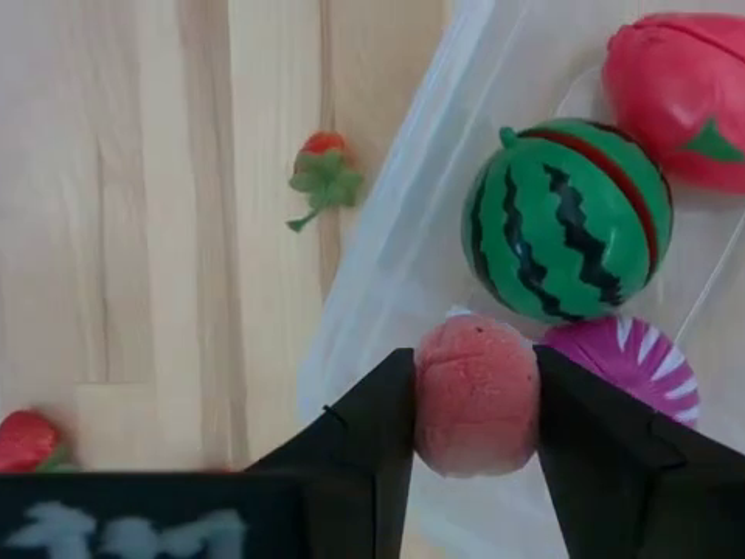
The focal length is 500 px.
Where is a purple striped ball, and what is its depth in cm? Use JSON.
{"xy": [618, 347], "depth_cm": 15.1}
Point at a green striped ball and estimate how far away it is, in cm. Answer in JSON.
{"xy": [567, 216], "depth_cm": 13.2}
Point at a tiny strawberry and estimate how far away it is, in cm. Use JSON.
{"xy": [22, 449], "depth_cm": 22.4}
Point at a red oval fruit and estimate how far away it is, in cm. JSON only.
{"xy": [711, 86], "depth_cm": 13.5}
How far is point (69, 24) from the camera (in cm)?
23.4
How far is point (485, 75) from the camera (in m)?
0.20
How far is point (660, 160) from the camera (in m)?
0.15
